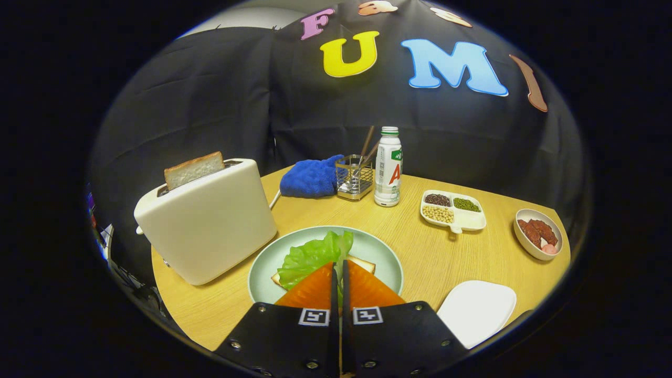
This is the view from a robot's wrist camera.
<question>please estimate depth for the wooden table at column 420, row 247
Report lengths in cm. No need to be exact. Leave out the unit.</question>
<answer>27</answer>
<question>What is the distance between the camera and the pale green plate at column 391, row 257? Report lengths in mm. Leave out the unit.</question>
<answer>219</answer>
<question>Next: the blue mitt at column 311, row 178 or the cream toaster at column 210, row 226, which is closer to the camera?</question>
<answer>cream toaster</answer>
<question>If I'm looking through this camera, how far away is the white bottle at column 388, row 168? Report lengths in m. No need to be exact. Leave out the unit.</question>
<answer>0.36</answer>
